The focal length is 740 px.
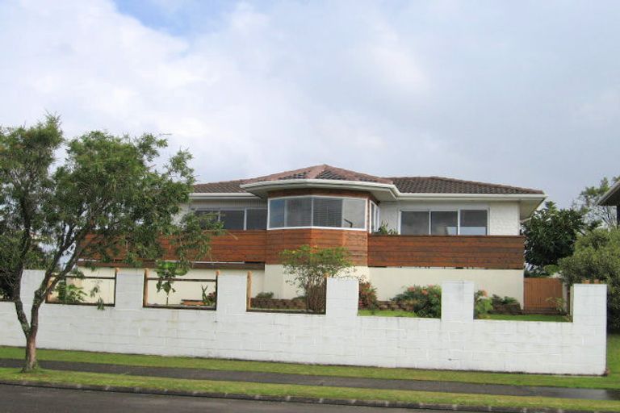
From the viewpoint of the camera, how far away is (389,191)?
994 inches

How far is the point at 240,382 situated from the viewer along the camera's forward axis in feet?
46.4

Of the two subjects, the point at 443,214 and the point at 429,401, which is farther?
the point at 443,214

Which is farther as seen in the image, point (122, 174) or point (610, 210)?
point (610, 210)

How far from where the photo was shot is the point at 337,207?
24.7 m

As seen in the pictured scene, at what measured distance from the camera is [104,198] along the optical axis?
1438 cm

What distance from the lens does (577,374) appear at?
15.6m

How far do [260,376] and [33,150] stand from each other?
20.9 feet

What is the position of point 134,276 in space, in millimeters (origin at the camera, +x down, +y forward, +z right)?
(1721, 18172, -4328)

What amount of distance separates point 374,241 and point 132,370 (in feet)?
37.8

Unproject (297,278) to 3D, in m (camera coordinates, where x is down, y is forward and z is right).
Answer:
(2.04, 20.84, -0.35)

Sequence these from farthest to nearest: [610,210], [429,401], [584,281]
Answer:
[610,210]
[584,281]
[429,401]

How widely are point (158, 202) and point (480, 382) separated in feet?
24.5

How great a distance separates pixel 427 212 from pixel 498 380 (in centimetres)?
1243

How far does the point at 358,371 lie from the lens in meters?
16.0

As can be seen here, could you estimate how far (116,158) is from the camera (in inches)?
551

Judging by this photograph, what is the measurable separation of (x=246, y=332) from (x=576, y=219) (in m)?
18.8

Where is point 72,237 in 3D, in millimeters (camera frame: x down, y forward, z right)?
(635, 15070, -4861)

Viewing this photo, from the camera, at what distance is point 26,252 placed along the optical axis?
49.6ft

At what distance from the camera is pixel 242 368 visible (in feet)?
52.6

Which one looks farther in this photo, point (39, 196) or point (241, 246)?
point (241, 246)

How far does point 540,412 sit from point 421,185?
54.9 feet

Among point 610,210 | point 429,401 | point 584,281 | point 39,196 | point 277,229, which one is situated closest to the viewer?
point 429,401
